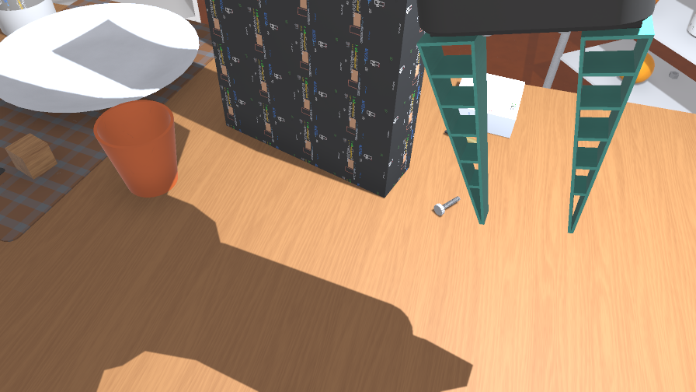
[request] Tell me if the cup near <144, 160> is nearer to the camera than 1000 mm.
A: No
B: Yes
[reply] B
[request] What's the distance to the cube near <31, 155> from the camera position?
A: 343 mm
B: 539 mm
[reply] B
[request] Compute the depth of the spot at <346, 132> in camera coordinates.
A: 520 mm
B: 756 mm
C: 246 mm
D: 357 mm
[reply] A
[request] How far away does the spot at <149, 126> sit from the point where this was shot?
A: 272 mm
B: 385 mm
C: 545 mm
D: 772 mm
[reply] C
